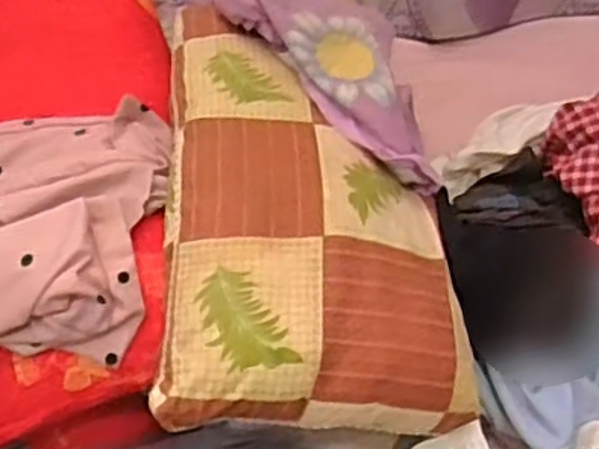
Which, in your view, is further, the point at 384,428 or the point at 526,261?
the point at 526,261

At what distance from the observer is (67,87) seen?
1.106 metres

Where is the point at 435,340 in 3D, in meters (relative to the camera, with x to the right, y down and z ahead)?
(0.139, 0.118, 0.853)

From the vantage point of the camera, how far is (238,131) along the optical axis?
0.926 meters

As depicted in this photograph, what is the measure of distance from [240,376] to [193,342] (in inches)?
2.26

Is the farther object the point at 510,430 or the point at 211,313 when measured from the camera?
the point at 510,430

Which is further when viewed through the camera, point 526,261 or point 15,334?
point 526,261

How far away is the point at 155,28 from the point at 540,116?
55.4 centimetres

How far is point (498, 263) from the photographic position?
3.210 feet

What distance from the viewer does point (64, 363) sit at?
0.875 m

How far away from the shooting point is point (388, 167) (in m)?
0.963

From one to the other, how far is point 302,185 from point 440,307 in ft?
0.628

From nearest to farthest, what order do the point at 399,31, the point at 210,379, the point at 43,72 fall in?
the point at 210,379, the point at 43,72, the point at 399,31

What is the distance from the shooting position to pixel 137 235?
0.910 m

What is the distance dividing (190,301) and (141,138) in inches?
10.45

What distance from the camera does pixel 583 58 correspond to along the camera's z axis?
141.3cm

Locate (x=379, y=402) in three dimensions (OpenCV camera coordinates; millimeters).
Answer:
(80, 177, 831)

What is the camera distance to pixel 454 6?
1.416m

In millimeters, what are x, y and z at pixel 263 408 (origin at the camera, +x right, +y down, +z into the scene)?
(-34, 174, 795)

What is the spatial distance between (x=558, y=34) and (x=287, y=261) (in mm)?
834

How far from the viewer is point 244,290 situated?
2.643ft

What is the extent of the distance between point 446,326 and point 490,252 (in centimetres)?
15.5

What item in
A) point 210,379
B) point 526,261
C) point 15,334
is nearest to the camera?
point 210,379
